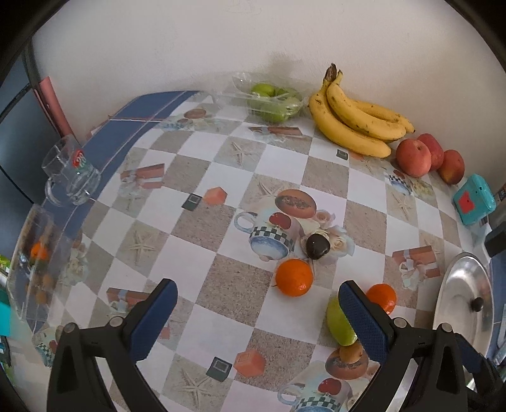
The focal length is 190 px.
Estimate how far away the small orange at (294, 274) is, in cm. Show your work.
Physical size: about 3.6 cm
Edges: (294, 258), (294, 296)
Size in the image = 296 - 258 = 38 px
Depth = focal length * physical size / size in the image = 190 * 3.6 / 38 = 18.0 cm
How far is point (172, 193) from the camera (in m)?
0.251
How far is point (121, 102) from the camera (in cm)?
49.0
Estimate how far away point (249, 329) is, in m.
0.173
